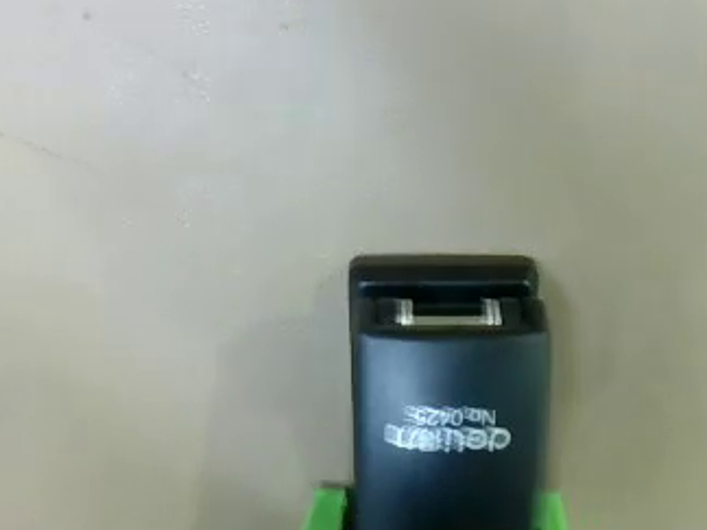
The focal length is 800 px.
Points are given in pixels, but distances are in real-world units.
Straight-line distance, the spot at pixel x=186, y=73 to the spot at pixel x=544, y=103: six centimetres.
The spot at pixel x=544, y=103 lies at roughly twelve centimetres from the camera.
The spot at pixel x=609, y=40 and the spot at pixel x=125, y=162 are nine centimetres apart.
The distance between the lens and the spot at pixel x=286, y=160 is thirteen centimetres.
